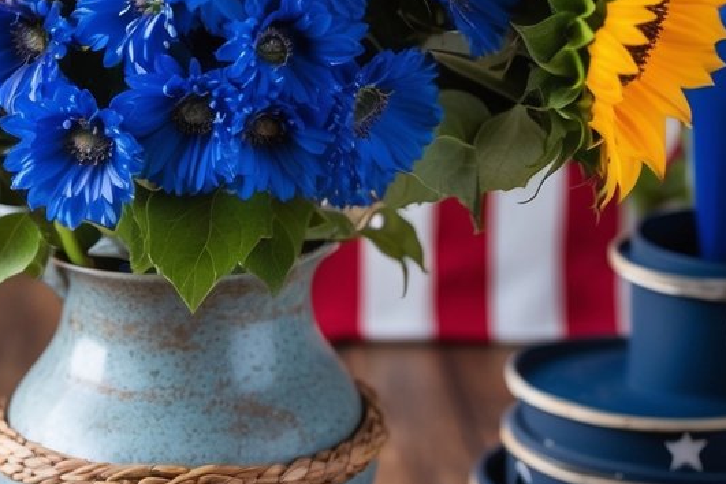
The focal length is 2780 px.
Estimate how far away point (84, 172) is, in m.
1.238
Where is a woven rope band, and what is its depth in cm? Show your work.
Position in the image: (183, 477)
Opposite edges: (3, 475), (369, 464)
Span in the image = √((369 - 3)² + (475 - 464)²) = 366 px
Physical span ≈ 17.9 cm
Depth = focal length · physical span / span in the image = 2780 · 17.9 / 366 = 136.0 cm
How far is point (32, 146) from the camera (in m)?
1.240
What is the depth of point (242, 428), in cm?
136.8
